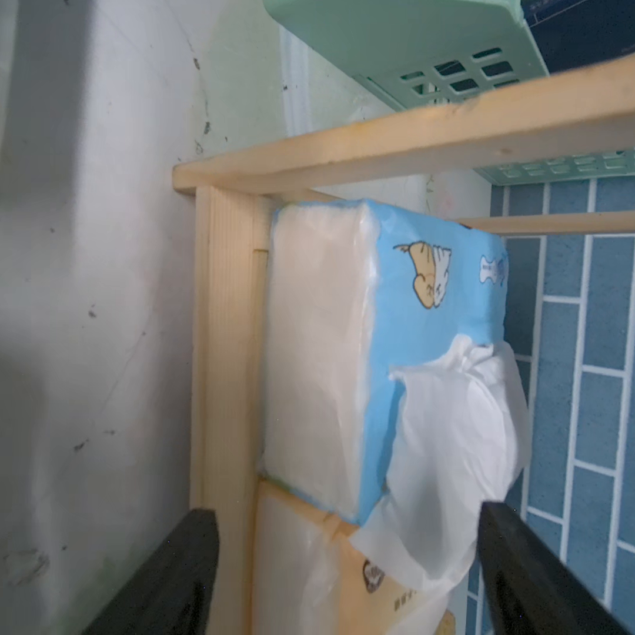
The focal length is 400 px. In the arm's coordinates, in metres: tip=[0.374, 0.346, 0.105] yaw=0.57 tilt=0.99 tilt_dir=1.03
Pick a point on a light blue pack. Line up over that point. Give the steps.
Light blue pack: at (428, 307)
Spot straight below the gripper: (149, 426)
Error right in the picture ≈ 0.068 m
Error up in the picture ≈ 0.042 m
Picture right, in the arm's axes = (cos(yaw), sin(yaw)) = (cos(0.57), sin(0.57)) = (0.842, 0.540)
Picture up, in the arm's axes = (-sin(yaw), cos(yaw)) = (-0.540, 0.842)
Move = error right × picture right + error up × picture up = 0.068 × (0.842, 0.540) + 0.042 × (-0.540, 0.842) = (0.035, 0.072) m
Target = tip + move = (0.374, 0.346) + (0.035, 0.072) = (0.409, 0.418) m
Distance to move = √(0.035² + 0.072²) = 0.080 m
Lined up before the move (within 0.02 m)? 0.080 ≥ 0.02, so no
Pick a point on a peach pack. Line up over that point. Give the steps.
Peach pack: at (306, 570)
Spot straight below the gripper: (149, 426)
Error right in the picture ≈ 0.025 m
Error up in the picture ≈ -0.042 m
Picture right, in the arm's axes = (cos(yaw), sin(yaw)) = (cos(0.57), sin(0.57)) = (0.842, 0.540)
Picture up, in the arm's axes = (-sin(yaw), cos(yaw)) = (-0.540, 0.842)
Move = error right × picture right + error up × picture up = 0.025 × (0.842, 0.540) + (-0.042) × (-0.540, 0.842) = (0.044, -0.022) m
Target = tip + move = (0.374, 0.346) + (0.044, -0.022) = (0.418, 0.324) m
Distance to move = √(0.044² + (-0.022)²) = 0.049 m
Lined up before the move (within 0.02 m)? 0.049 ≥ 0.02, so no
